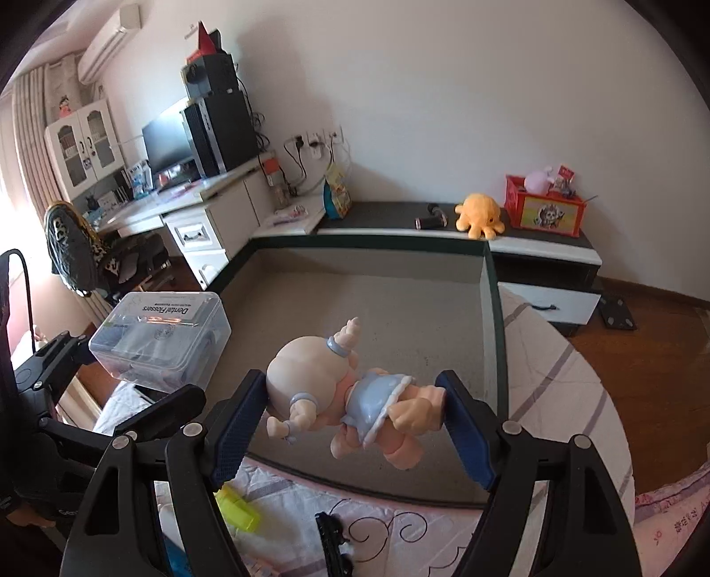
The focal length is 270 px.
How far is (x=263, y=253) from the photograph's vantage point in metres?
0.331

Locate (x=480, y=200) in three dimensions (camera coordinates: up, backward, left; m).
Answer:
(0.321, -0.877, -0.449)

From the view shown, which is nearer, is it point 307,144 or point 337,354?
point 337,354

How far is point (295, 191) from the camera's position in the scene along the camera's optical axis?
1.304 metres

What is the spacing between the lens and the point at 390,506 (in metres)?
0.134

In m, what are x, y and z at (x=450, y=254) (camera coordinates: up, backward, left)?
(0.036, -0.266, -0.097)

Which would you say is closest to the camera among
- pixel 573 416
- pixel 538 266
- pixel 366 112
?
pixel 573 416

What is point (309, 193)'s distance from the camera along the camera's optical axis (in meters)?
1.300

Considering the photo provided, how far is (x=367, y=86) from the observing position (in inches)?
36.23

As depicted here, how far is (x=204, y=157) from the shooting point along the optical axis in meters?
0.938

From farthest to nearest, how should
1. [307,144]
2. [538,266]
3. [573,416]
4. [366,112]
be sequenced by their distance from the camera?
[307,144], [366,112], [538,266], [573,416]

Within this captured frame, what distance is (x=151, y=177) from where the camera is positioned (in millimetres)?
1434

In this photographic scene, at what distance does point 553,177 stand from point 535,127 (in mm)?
234

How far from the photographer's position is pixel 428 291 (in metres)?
0.281

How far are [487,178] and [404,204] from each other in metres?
0.401

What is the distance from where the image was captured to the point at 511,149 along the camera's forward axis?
0.915 meters

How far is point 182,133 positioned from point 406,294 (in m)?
1.482

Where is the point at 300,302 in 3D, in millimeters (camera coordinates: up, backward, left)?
(-16, -295, 59)

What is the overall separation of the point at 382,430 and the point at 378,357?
144 millimetres

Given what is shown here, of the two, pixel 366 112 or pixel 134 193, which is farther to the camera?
pixel 134 193

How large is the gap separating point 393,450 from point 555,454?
56 millimetres

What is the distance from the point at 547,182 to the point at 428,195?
21.52 inches

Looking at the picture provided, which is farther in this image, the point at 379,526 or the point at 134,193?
the point at 134,193
